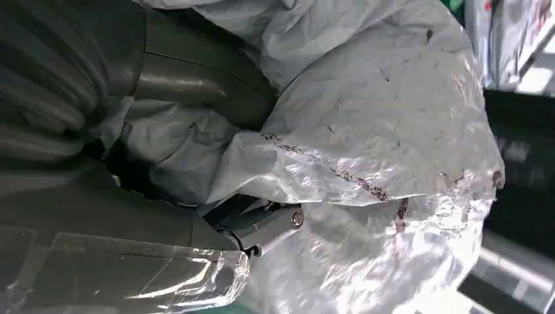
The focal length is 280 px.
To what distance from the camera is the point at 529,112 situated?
0.237m

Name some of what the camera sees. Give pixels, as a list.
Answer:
- parcel [366,150]
